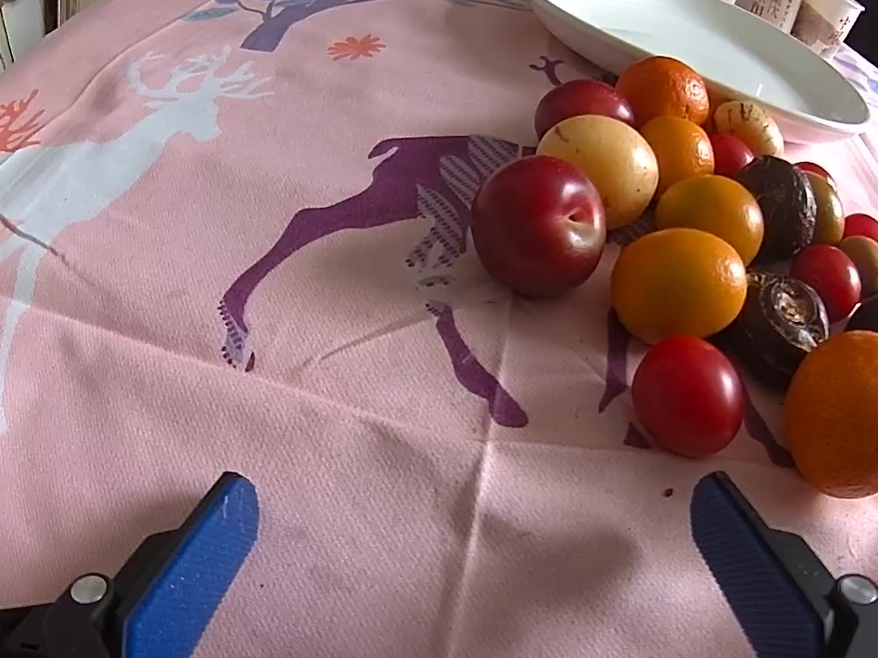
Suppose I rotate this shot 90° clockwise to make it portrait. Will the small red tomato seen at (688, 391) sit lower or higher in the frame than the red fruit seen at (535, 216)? lower
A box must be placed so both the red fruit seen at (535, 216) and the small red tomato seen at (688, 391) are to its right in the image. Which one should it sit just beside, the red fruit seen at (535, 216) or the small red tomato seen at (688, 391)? the red fruit
